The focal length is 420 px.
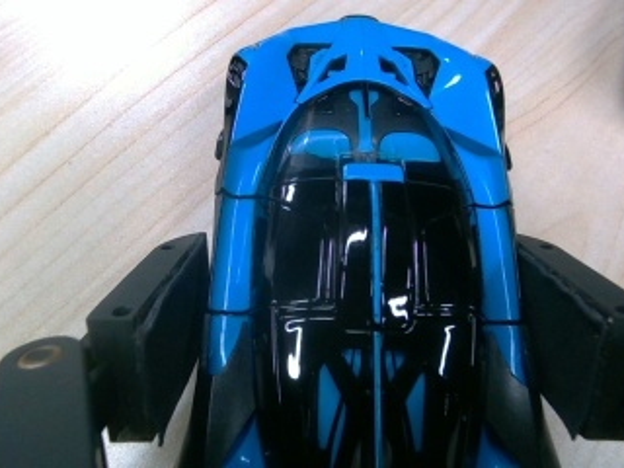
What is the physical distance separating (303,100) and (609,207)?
9.0 cm

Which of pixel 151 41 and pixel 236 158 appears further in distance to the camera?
pixel 151 41

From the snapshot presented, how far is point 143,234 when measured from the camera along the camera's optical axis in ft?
0.37

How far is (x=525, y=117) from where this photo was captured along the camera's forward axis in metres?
0.13

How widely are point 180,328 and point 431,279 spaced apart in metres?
0.04

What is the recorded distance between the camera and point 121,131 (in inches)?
4.89

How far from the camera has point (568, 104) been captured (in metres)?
0.13

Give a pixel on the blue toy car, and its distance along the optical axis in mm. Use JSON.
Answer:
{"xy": [365, 254], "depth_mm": 68}

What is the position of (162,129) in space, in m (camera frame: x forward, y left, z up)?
(0.125, 0.044, 0.031)

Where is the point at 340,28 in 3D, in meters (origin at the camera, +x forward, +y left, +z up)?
(0.115, -0.008, 0.056)

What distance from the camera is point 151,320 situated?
64mm

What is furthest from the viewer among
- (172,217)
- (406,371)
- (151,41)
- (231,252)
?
(151,41)

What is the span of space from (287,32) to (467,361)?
0.09 metres

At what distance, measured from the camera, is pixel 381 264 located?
7.0 cm

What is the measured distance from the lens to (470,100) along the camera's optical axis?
0.10 metres

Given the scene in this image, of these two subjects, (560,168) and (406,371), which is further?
(560,168)

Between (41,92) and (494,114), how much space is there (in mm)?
130

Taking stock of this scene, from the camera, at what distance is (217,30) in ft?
0.46
